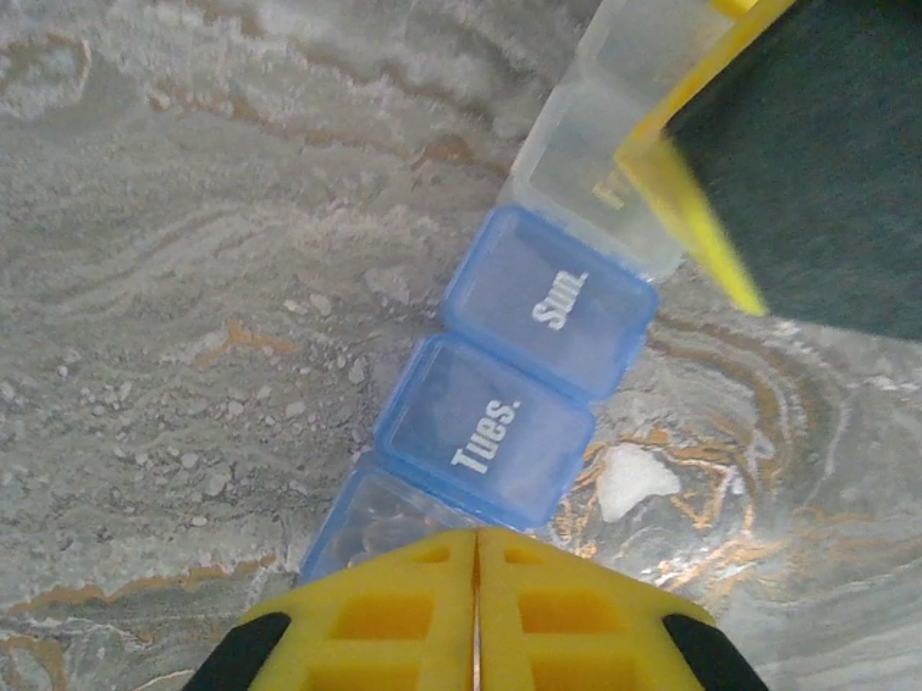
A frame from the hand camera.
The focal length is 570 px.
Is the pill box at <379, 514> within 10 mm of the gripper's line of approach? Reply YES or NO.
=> NO
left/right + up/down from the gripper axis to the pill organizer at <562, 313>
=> In the end effector's frame, pointing the fingers straight at the pill organizer at <562, 313> calls for a shift of 17 mm to the right and 29 mm up.
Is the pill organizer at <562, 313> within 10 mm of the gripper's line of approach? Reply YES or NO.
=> NO
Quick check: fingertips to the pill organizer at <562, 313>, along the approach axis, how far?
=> Moving straight along its axis, the tool tip reaches the level of the pill organizer at <562, 313> after 36 mm.
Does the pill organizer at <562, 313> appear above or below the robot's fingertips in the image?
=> The pill organizer at <562, 313> appears above the robot's fingertips in the image.
